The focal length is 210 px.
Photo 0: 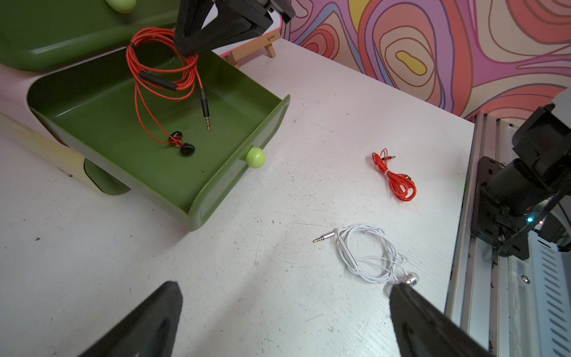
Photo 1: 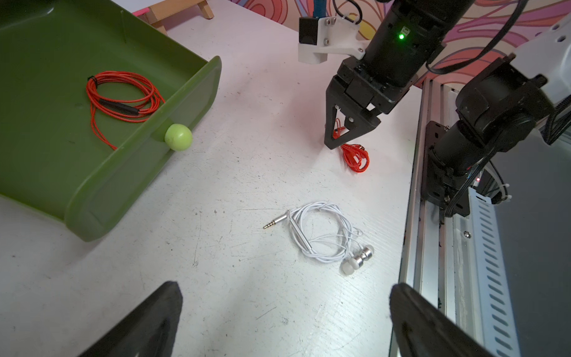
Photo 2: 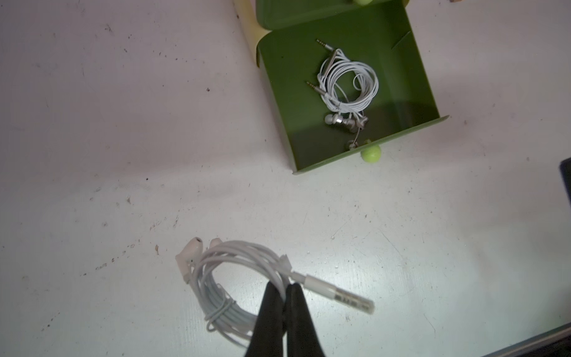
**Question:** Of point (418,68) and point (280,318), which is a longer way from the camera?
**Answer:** Point (418,68) lies farther out.

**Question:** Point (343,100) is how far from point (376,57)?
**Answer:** Best guess: 83mm.

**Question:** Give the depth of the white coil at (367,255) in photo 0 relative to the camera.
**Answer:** That's 268mm.

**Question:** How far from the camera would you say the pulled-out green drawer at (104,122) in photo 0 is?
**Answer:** 231mm.

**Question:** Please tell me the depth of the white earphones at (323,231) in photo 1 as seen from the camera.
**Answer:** Maybe 254mm.

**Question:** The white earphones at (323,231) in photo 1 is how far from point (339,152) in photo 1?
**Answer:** Close to 133mm.

